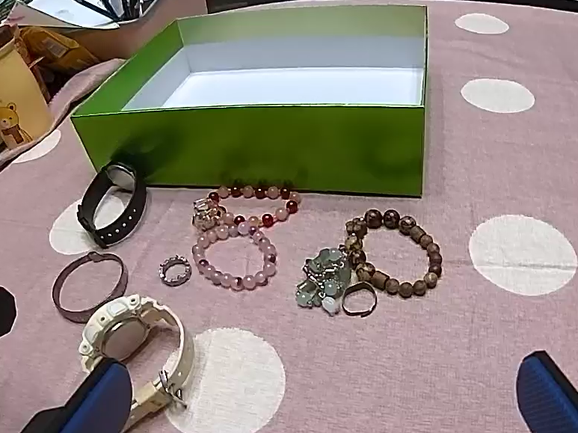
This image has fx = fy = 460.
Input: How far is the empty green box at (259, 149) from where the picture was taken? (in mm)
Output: Approximately 312 millimetres.
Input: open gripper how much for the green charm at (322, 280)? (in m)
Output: Approximately 0.03 metres.
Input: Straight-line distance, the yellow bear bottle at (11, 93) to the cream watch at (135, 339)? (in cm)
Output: Approximately 36 centimetres.
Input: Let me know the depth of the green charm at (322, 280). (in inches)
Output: Approximately 11 inches.
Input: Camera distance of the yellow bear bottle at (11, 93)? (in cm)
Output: Approximately 41 centimetres.
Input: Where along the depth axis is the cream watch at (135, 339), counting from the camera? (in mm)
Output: Approximately 241 millimetres.
